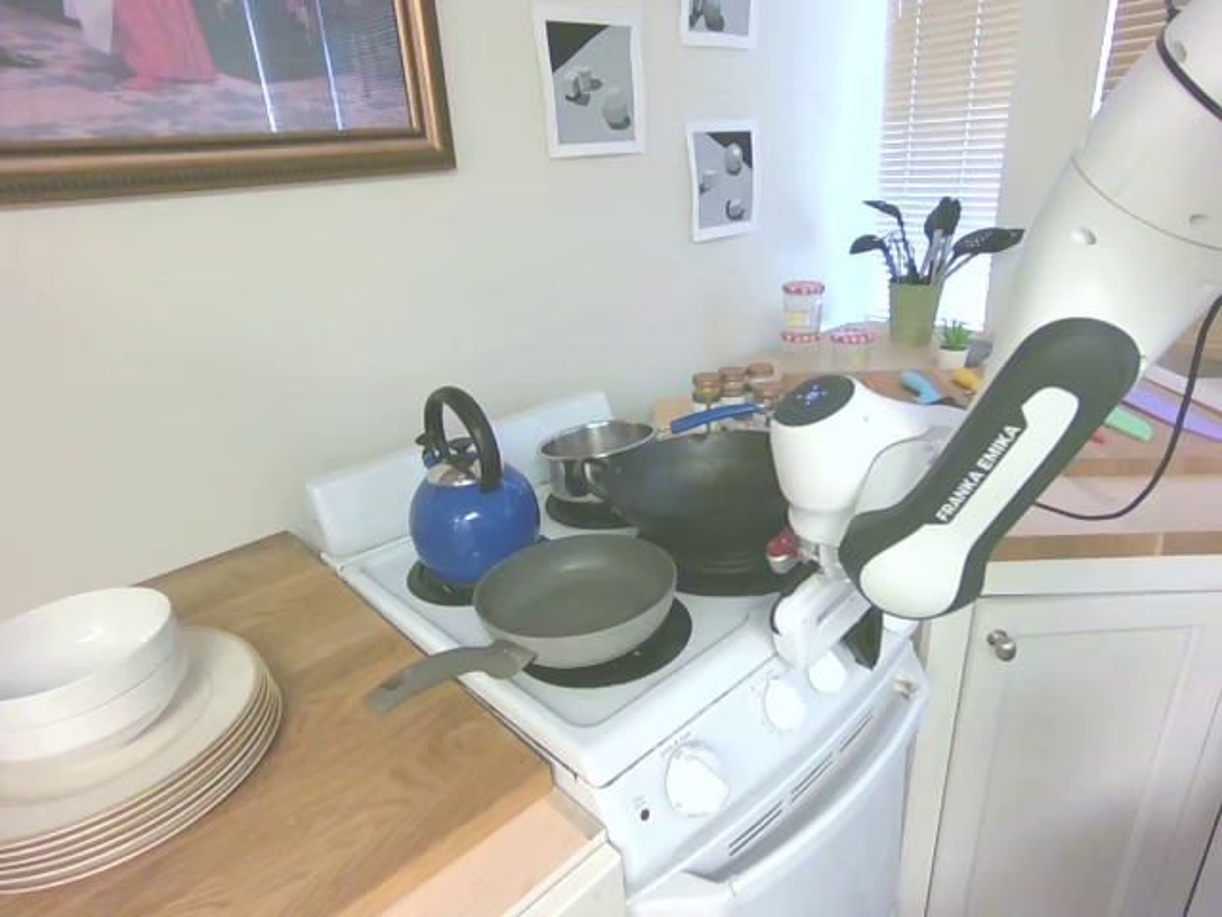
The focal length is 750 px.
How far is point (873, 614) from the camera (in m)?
0.75
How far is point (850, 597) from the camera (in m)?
0.71
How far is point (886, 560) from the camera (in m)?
0.52
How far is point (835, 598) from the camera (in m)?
0.70
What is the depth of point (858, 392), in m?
0.59
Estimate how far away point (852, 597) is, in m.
0.71
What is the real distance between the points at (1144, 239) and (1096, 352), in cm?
5.9
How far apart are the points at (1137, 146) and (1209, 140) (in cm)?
3.0
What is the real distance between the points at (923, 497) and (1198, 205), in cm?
21.1
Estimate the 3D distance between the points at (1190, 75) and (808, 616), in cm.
46.6
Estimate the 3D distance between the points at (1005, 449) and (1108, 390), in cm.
6.1
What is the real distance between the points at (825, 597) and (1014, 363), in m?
0.31
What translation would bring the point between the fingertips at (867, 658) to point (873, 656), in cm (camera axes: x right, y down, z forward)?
0.0, -0.7, -1.8
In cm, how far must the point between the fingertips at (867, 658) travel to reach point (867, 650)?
3.5
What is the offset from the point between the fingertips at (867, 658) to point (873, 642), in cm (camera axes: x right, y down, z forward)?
-0.3, -2.3, -2.7
